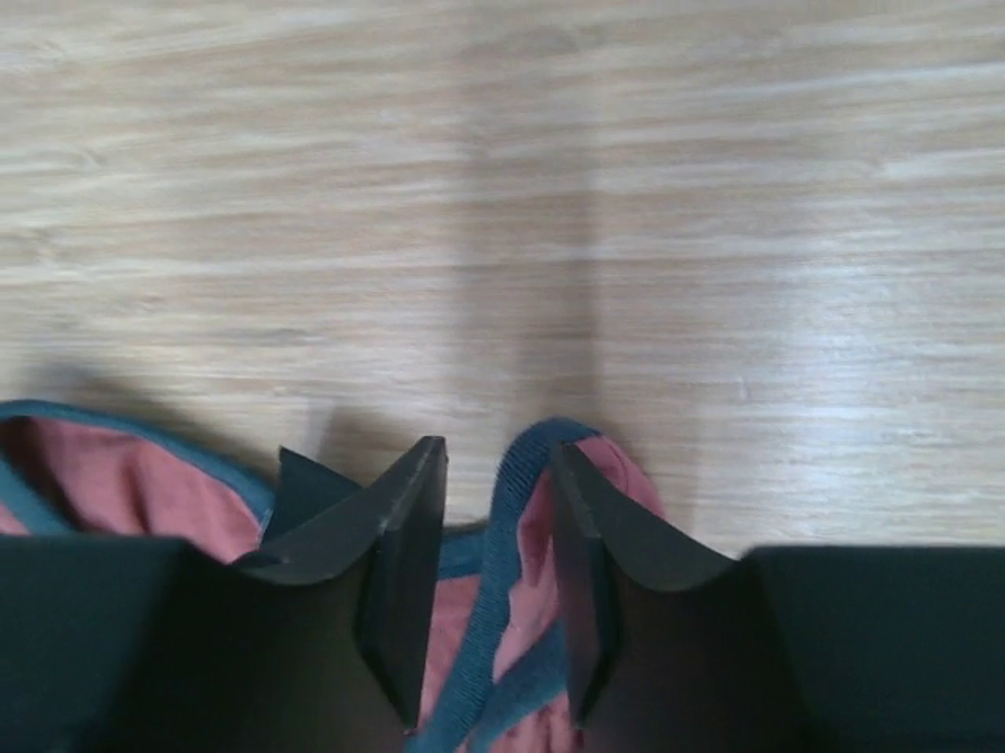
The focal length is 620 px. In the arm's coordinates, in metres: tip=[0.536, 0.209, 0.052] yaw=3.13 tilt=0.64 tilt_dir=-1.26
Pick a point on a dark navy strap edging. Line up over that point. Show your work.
Dark navy strap edging: pixel (465, 694)
Spot straight below the gripper: (520, 409)
Error right in the image ≈ -0.007 m
Error up in the image ≈ -0.072 m
Image right, in the arm's axes = (cos(yaw), sin(yaw)) = (cos(3.13), sin(3.13)) = (-1.000, 0.012)
Image up, in the arm's axes = (-sin(yaw), cos(yaw)) = (-0.012, -1.000)
Move = error right × image right + error up × image up = -0.007 × (-1.000, 0.012) + (-0.072) × (-0.012, -1.000) = (0.008, 0.072) m
Target = tip + move = (0.536, 0.209) + (0.008, 0.072) = (0.544, 0.281) m
Distance to move = √(0.008² + 0.072²) = 0.072 m
Lined up already (within 0.02 m)? 0.072 ≥ 0.02, so no
